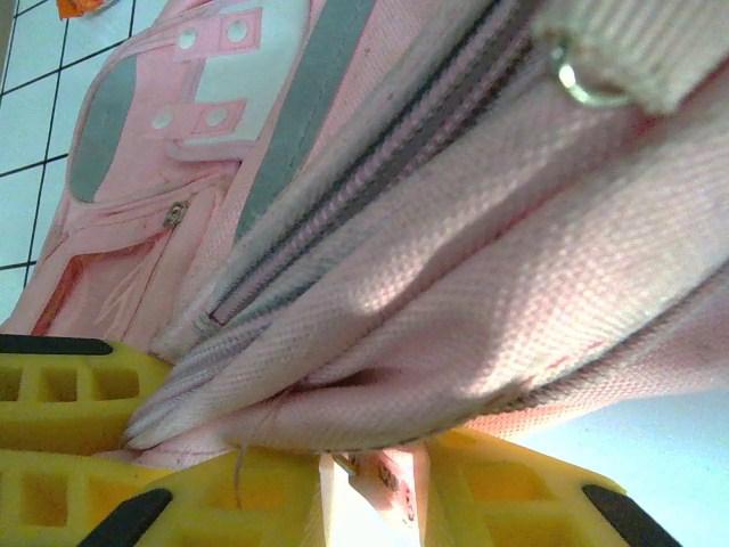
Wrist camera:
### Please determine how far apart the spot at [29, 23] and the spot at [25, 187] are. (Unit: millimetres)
It's about 206 millimetres.

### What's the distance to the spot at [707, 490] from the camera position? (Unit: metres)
Estimated at 0.176 metres.

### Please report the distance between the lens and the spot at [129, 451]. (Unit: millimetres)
That's 105 millimetres.

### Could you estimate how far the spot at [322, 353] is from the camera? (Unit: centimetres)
I'd estimate 6.8 centimetres.

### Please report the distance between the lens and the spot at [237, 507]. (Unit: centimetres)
7.0 centimetres, roughly.

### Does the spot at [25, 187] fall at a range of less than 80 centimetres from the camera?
yes

